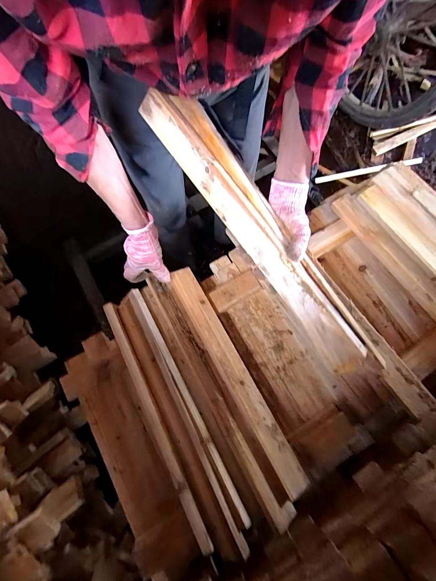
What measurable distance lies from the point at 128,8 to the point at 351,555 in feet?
2.11

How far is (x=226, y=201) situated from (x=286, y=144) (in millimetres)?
122

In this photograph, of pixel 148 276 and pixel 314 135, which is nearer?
pixel 314 135

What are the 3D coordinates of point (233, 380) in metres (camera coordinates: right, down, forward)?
(0.031, 0.184, 0.564)

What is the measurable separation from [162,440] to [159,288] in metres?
0.30

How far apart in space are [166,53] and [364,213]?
1.904ft

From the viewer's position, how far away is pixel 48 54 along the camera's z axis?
0.908ft

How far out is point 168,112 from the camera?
0.45m

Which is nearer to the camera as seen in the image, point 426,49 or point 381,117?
point 381,117

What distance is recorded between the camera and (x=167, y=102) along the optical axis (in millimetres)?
441

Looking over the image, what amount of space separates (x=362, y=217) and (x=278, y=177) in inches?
13.44

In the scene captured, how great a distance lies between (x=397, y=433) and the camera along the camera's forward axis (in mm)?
549

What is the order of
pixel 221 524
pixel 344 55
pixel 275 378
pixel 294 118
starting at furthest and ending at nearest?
pixel 275 378 > pixel 221 524 > pixel 294 118 > pixel 344 55

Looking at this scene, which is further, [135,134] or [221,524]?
[135,134]

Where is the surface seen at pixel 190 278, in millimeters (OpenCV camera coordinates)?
(-61, -27, 627)

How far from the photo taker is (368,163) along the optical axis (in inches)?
50.18

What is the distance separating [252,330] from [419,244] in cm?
44.0

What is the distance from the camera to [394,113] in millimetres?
1213

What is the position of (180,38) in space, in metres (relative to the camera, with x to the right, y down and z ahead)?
(-0.031, -0.209, 0.229)

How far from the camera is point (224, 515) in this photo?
0.48 metres

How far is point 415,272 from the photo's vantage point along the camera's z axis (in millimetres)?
638

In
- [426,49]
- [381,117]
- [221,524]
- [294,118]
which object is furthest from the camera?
[426,49]

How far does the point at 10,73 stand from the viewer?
0.819ft
